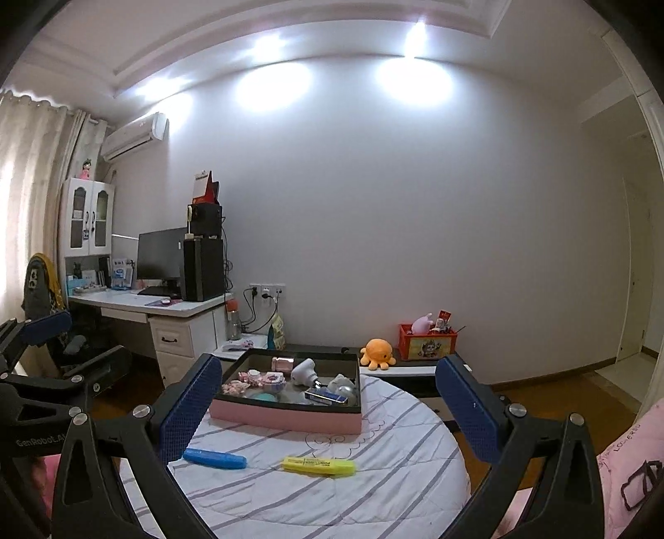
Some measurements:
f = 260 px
how much deeper in the frame is the spot at pixel column 363, row 313 than the blue highlighter at column 215, row 458
Use feet. Reply in plain English. -> It's 4.2 feet deeper.
Distance of the blue box at column 326, row 396 relative to the blue highlighter at column 215, row 458? Use feet. Reply in plain English. -> Roughly 0.7 feet.
How far back from the lens is the striped cloth at column 332, row 498? Use feet. Reply in plain English. -> The camera is 0.8 feet from the striped cloth at column 332, row 498.
Along the viewing direction, how far away is the spot at pixel column 224, row 295? Use feet. Reply in plain English. -> Its depth is about 5.1 feet.
Tell which is farther away: the yellow highlighter at column 318, row 465 or the red box at column 428, row 342. Reply in plain English. -> The red box, it's more distant.
How far back from the lens is the orange plush at column 377, row 353? Use feet. Reply in plain English. -> Close to 4.2 feet.
